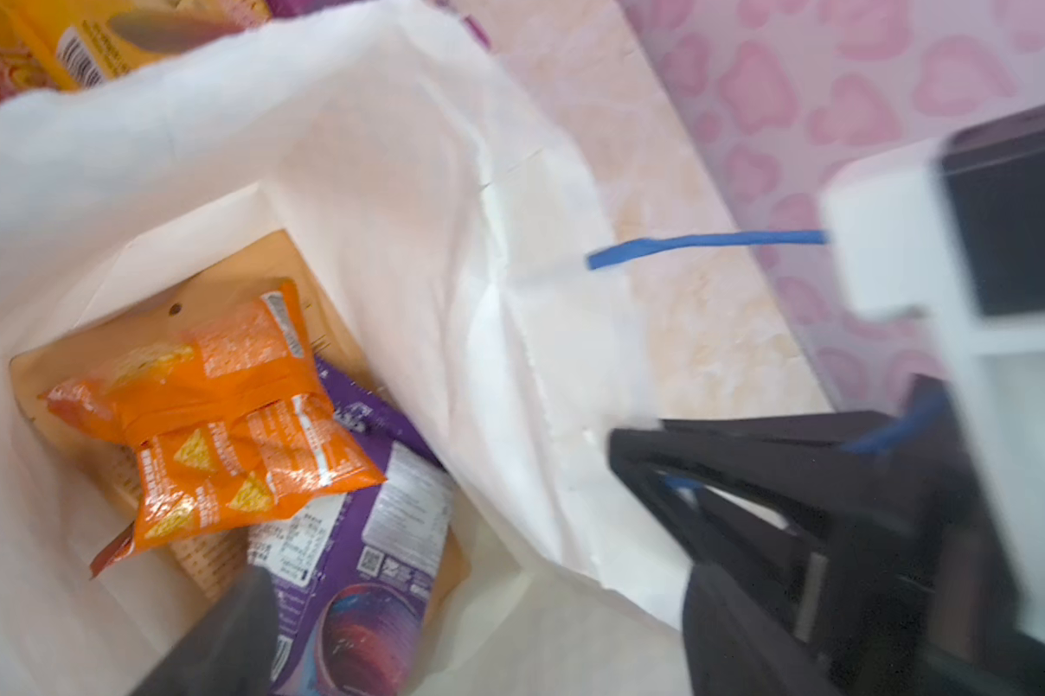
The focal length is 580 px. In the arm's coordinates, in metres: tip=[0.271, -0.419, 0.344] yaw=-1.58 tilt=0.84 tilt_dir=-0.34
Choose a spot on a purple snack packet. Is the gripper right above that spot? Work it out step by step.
Purple snack packet: at (352, 558)
Where the gripper would land: (314, 514)
Gap right in the image ~ 0.023 m
Gap up in the image ~ -0.023 m
Image right, in the arm's axes = (cos(yaw), sin(yaw)) = (cos(-1.58), sin(-1.58)) = (-0.009, -1.000)
Image up, in the arm's axes = (-sin(yaw), cos(yaw)) = (1.000, -0.009)
Move = gap right * image right + gap up * image up = 0.023 * (-0.009, -1.000) + (-0.023) * (1.000, -0.009) = (-0.023, -0.023) m
Goal = tip + move = (0.271, -0.419) + (-0.023, -0.023) = (0.248, -0.442) m
Distance to move = sqrt((-0.023)**2 + (-0.023)**2) = 0.033 m
Lined up (within 0.02 m)? 0.033 >= 0.02, so no
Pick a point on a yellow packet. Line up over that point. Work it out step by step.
Yellow packet: at (98, 25)
Where the gripper would land: (314, 514)
Gap right in the image ~ -0.144 m
Gap up in the image ~ 0.255 m
Image right, in the arm's axes = (cos(yaw), sin(yaw)) = (cos(-1.58), sin(-1.58)) = (-0.009, -1.000)
Image up, in the arm's axes = (-sin(yaw), cos(yaw)) = (1.000, -0.009)
Move = gap right * image right + gap up * image up = -0.144 * (-0.009, -1.000) + 0.255 * (1.000, -0.009) = (0.256, 0.142) m
Goal = tip + move = (0.271, -0.419) + (0.256, 0.142) = (0.527, -0.277) m
Distance to move = sqrt(0.256**2 + 0.142**2) = 0.293 m
Already lined up (within 0.02 m)? 0.293 >= 0.02, so no
